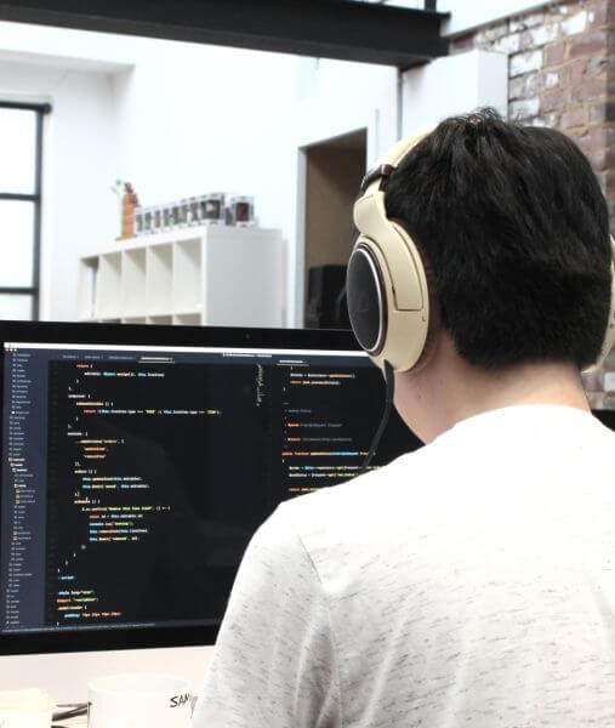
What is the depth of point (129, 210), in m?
9.177
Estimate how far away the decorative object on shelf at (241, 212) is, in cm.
740.9
